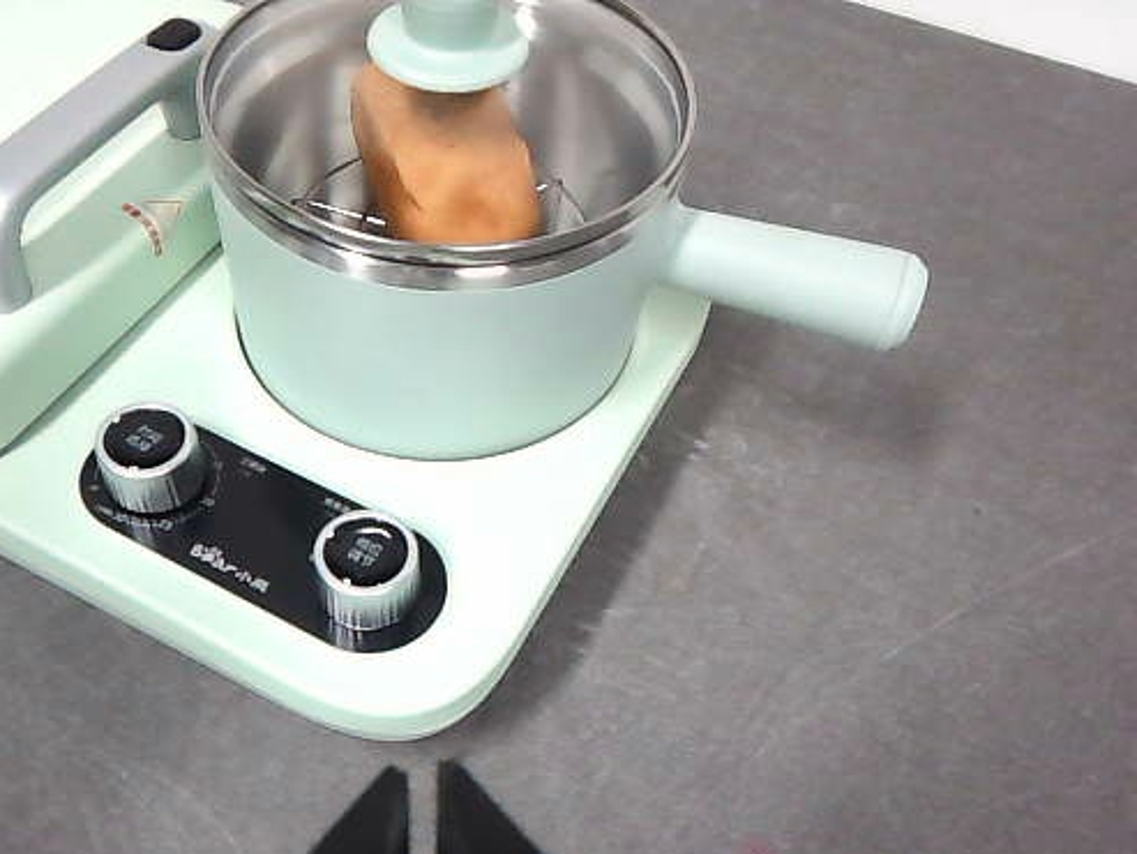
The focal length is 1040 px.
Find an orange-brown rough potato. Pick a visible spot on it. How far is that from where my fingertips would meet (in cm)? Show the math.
Where the fingertips would meet: pixel (425, 800), depth ≈ 12.3 cm
Orange-brown rough potato: pixel (446, 158), depth ≈ 33.3 cm
Ahead = object depth - fingertip depth = 33.3 - 12.3 = 21.0 cm
Right of the fingertips ≈ 0.8 cm
Down from the fingertips ≈ -15.5 cm
Total distance = √(ahead² + right² + down²) = √(21.0² + 0.8² + (-15.5)²) = 26.1 cm
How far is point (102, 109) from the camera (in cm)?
35.4
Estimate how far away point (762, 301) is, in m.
0.340
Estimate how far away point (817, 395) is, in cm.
45.8
